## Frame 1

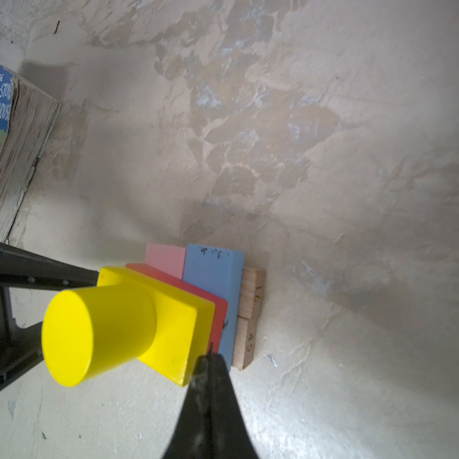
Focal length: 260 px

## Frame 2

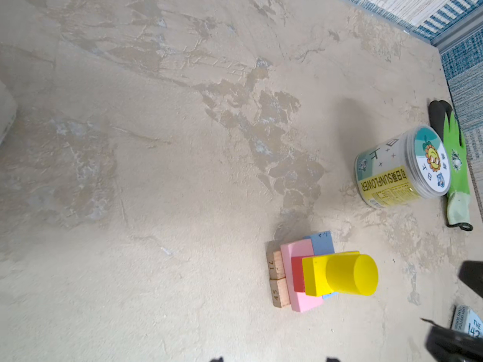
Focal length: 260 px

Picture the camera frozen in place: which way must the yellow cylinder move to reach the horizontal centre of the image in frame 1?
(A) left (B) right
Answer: B
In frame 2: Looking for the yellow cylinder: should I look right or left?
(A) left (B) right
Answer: B
